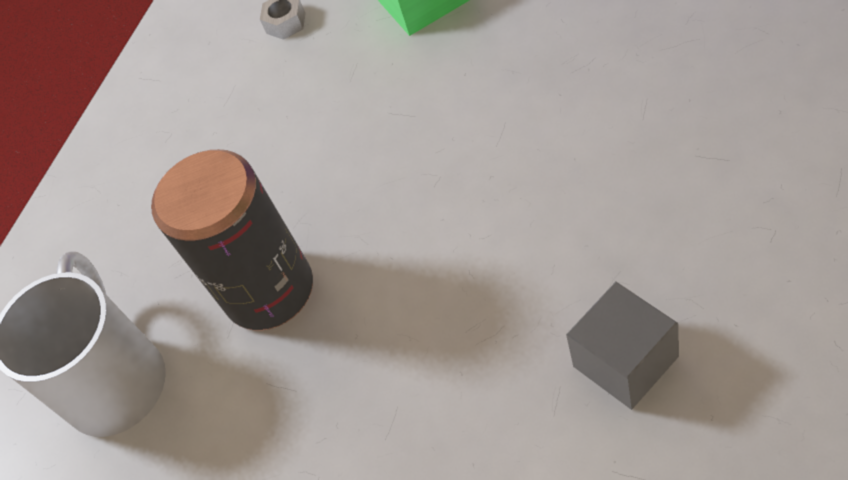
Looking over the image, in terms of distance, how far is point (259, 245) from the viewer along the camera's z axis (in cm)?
62.8

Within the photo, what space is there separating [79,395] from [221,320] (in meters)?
0.113

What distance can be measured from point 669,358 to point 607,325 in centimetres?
4.7

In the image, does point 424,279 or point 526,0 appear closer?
point 424,279

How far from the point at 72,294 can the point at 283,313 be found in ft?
0.445

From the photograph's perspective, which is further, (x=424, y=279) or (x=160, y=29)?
(x=160, y=29)

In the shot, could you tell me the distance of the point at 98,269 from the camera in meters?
0.758

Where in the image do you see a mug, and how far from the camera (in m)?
(61,332), 0.688 m

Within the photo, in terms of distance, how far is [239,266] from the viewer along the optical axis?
2.064 ft

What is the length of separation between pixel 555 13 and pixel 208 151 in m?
0.312

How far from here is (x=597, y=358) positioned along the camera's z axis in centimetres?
58.7

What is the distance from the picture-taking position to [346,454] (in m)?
0.635

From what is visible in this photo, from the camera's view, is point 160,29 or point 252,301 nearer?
point 252,301

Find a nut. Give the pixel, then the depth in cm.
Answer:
(285, 22), 83.5 cm

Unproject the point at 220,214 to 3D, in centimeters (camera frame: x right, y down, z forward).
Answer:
(-11.8, -1.5, 60.0)

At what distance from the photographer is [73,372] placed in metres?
0.613

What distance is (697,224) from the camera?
669mm

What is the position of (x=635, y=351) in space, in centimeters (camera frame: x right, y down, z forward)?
(11.9, 6.3, 58.1)

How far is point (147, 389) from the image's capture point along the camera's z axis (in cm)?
67.2
